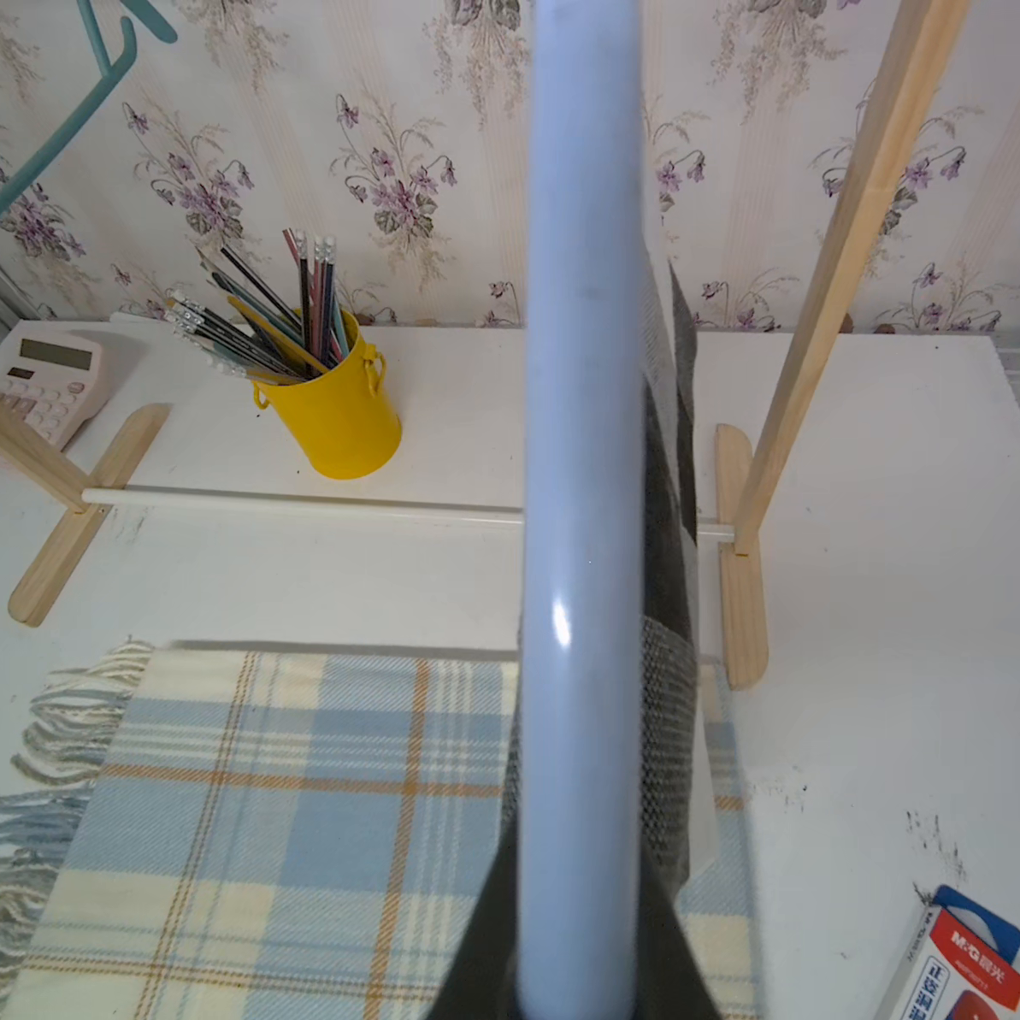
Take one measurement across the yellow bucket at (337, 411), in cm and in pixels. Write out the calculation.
Real span: about 9.4 cm
Edges: (297, 441), (384, 370)
Span in the image = sqrt((384 - 297)^2 + (441 - 370)^2) = 112 px
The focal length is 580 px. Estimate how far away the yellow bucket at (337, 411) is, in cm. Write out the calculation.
Distance from the camera = focal length * real span / span in the image = 580 * 9.4 / 112 = 48.7 cm
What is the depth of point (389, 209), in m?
0.586
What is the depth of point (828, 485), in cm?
50.3
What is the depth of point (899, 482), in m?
0.499
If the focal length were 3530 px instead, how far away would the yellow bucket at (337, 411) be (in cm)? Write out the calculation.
Distance from the camera = focal length * real span / span in the image = 3530 * 9.4 / 112 = 296.3 cm
